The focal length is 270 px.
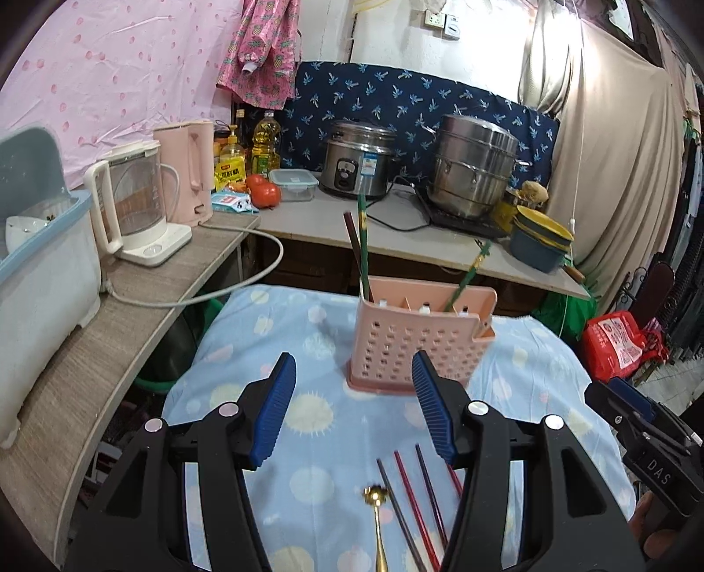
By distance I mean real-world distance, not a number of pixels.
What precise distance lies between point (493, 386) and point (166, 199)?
0.738 meters

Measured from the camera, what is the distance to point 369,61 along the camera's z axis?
89.2 cm

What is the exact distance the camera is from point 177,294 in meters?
0.365

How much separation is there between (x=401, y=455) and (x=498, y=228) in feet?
2.658

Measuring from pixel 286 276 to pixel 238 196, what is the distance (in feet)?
0.980

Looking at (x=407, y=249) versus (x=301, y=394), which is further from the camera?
(x=407, y=249)

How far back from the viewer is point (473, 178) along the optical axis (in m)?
0.715

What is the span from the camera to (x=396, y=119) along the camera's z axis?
3.143ft

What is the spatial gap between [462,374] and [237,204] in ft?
2.138

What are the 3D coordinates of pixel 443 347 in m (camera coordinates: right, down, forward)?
(0.111, 0.076, 0.311)

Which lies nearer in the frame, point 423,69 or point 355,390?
point 355,390

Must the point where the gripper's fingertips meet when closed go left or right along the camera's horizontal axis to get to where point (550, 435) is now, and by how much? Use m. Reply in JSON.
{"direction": "right", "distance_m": 0.059}

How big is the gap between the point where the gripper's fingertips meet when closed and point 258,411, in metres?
0.062

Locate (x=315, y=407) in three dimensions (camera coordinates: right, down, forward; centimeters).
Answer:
(-4.8, 15.7, 32.2)

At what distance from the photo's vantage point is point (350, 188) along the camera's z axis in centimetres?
86.1

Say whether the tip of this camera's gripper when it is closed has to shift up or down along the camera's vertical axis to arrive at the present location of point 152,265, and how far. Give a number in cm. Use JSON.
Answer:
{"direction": "up", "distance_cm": 7.1}

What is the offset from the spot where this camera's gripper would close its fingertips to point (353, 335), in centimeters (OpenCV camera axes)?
(0.2, 4.5, 29.5)

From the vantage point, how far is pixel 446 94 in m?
0.859

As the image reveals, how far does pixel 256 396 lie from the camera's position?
0.085 metres

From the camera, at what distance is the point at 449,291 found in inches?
13.45

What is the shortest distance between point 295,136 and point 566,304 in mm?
1319

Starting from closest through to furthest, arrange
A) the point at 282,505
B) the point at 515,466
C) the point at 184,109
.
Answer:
the point at 282,505, the point at 515,466, the point at 184,109

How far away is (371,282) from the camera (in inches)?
13.07

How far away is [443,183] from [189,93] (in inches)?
36.99

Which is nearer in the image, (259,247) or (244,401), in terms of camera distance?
(244,401)

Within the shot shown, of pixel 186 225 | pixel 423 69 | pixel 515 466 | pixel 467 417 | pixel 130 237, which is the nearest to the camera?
pixel 467 417

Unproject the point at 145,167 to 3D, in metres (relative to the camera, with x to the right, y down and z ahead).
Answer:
(-0.373, -0.212, 0.348)
